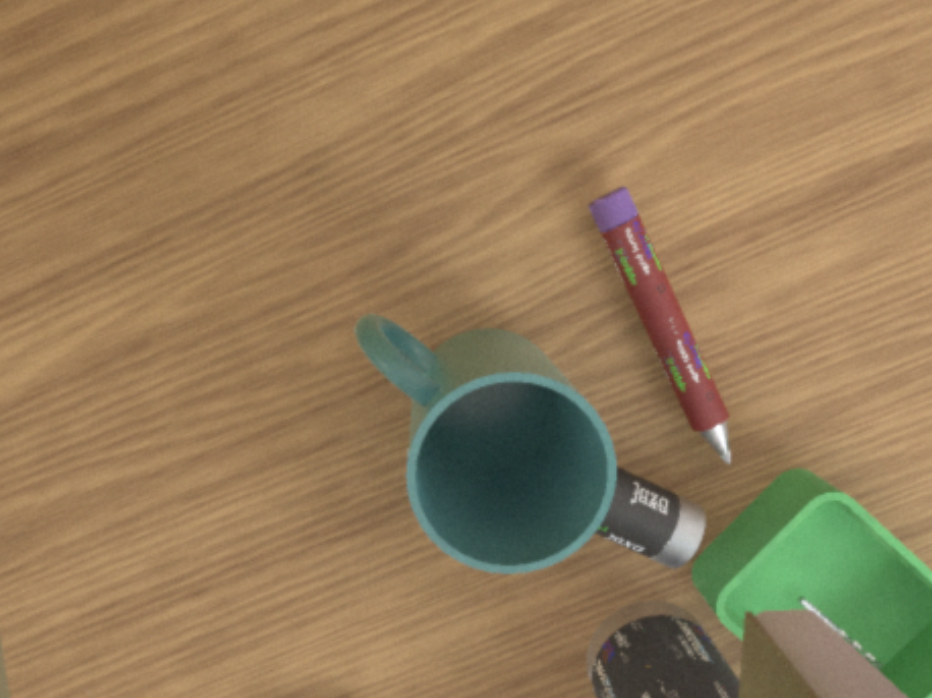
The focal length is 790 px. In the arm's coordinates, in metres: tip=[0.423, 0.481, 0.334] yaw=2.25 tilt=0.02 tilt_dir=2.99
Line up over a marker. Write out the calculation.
Marker: at (662, 316)
Going straight down, the gripper lands at: (411, 362)
Gap right in the image ≈ 0.112 m
Gap up in the image ≈ 0.021 m
Image right, in the arm's axes = (cos(yaw), sin(yaw)) = (cos(2.25), sin(2.25)) = (-0.628, 0.778)
Image up, in the arm's axes = (-sin(yaw), cos(yaw)) = (-0.778, -0.628)
Move = gap right * image right + gap up * image up = 0.112 * (-0.628, 0.778) + 0.021 * (-0.778, -0.628) = (-0.087, 0.074) m
Target = tip + move = (0.423, 0.481) + (-0.087, 0.074) = (0.336, 0.555) m
Length of the move = sqrt((-0.087)^2 + 0.074^2) = 0.114 m
Already lined up (within 0.02 m)? 0.114 >= 0.02, so no
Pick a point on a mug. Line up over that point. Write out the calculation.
Mug: at (495, 446)
Going straight down, the gripper lands at: (411, 362)
Gap right in the image ≈ 0.039 m
Gap up in the image ≈ -0.041 m
Image right, in the arm's axes = (cos(yaw), sin(yaw)) = (cos(2.25), sin(2.25)) = (-0.628, 0.778)
Image up, in the arm's axes = (-sin(yaw), cos(yaw)) = (-0.778, -0.628)
Move = gap right * image right + gap up * image up = 0.039 * (-0.628, 0.778) + (-0.041) * (-0.778, -0.628) = (0.007, 0.056) m
Target = tip + move = (0.423, 0.481) + (0.007, 0.056) = (0.430, 0.537) m
Length of the move = sqrt(0.007^2 + 0.056^2) = 0.056 m
Already lined up (within 0.02 m)? 0.056 >= 0.02, so no
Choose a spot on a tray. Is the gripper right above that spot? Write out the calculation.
Tray: at (843, 583)
Going straight down, the gripper lands at: (411, 362)
Gap right in the image ≈ 0.213 m
Gap up in the image ≈ -0.117 m
Image right, in the arm's axes = (cos(yaw), sin(yaw)) = (cos(2.25), sin(2.25)) = (-0.628, 0.778)
Image up, in the arm's axes = (-sin(yaw), cos(yaw)) = (-0.778, -0.628)
Move = gap right * image right + gap up * image up = 0.213 * (-0.628, 0.778) + (-0.117) * (-0.778, -0.628) = (-0.043, 0.239) m
Target = tip + move = (0.423, 0.481) + (-0.043, 0.239) = (0.380, 0.720) m
Length of the move = sqrt((-0.043)^2 + 0.239^2) = 0.243 m
Lined up (within 0.02 m)? 0.243 >= 0.02, so no
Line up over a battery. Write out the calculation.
Battery: at (652, 521)
Going straight down, the gripper lands at: (411, 362)
Gap right in the image ≈ 0.107 m
Gap up in the image ≈ -0.070 m
Image right, in the arm's axes = (cos(yaw), sin(yaw)) = (cos(2.25), sin(2.25)) = (-0.628, 0.778)
Image up, in the arm's axes = (-sin(yaw), cos(yaw)) = (-0.778, -0.628)
Move = gap right * image right + gap up * image up = 0.107 * (-0.628, 0.778) + (-0.070) * (-0.778, -0.628) = (-0.013, 0.127) m
Target = tip + move = (0.423, 0.481) + (-0.013, 0.127) = (0.410, 0.608) m
Length of the move = sqrt((-0.013)^2 + 0.127^2) = 0.128 m
Already lined up (within 0.02 m)? 0.128 >= 0.02, so no
